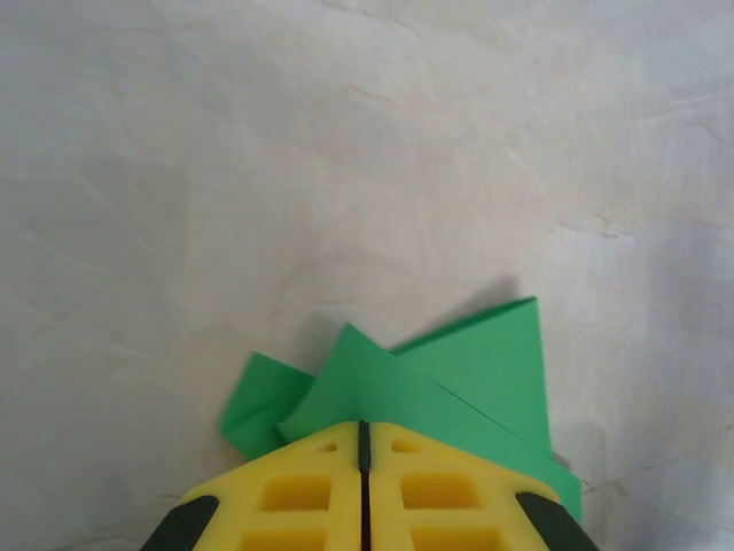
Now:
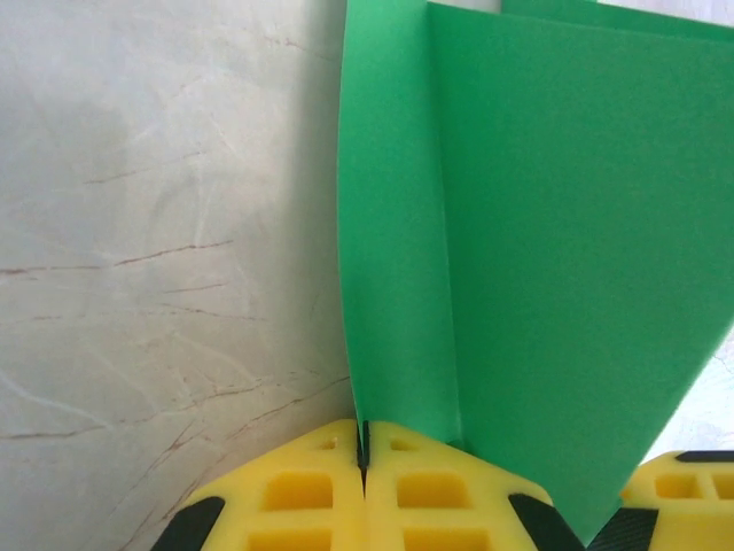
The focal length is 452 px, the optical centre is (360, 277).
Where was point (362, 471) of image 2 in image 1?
on the gripper
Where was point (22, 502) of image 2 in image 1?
out of view
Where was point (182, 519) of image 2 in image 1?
on the gripper
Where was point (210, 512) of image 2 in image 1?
on the gripper
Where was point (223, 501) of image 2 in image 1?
on the gripper
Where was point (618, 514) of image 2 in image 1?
out of view
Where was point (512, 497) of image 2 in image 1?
on the gripper
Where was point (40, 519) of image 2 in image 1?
out of view
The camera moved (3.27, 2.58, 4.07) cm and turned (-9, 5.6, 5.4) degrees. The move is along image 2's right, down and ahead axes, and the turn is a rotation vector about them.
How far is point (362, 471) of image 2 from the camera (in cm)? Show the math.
In image 1: it moves with the camera, so can't triangulate
Depth ≈ 7.0 cm
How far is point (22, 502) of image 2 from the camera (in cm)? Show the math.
In image 1: out of view, so can't triangulate
Depth ≈ 6.2 cm
